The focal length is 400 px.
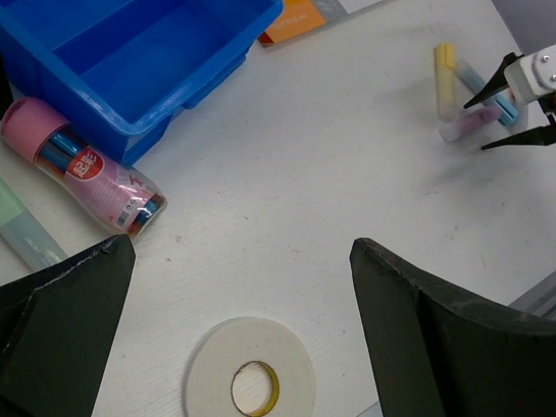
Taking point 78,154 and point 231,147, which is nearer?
point 78,154

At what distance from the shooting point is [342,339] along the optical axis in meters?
0.375

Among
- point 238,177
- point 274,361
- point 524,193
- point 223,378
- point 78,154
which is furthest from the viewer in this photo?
point 524,193

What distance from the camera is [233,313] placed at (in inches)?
13.26

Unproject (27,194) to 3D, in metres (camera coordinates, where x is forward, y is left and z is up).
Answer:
(0.291, 0.190, 0.011)

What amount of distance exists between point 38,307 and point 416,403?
0.087 metres

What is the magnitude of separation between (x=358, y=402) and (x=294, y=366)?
0.248ft

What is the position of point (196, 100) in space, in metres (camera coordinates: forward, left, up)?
(0.303, 0.063, 0.083)

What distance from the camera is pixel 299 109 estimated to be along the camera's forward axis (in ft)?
1.412

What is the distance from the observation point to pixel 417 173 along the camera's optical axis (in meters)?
0.481

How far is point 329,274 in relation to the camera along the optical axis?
1.275ft

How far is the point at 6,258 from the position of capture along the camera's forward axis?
27.4cm

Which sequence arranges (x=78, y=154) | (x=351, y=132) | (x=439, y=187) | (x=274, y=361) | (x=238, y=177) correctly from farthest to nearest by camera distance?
(x=439, y=187)
(x=351, y=132)
(x=238, y=177)
(x=274, y=361)
(x=78, y=154)

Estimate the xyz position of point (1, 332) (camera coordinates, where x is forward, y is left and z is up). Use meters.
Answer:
(0.074, 0.053, -0.024)

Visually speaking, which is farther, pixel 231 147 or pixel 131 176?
pixel 231 147

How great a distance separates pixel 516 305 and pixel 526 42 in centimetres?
49.4

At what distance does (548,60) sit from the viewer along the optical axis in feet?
1.233

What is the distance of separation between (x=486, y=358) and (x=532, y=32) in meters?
0.831

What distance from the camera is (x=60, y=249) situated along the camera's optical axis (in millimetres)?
284

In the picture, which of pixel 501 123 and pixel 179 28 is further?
pixel 501 123

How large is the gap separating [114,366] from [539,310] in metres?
0.489

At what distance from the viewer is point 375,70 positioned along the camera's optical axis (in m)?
0.502

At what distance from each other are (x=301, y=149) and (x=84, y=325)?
0.331 meters
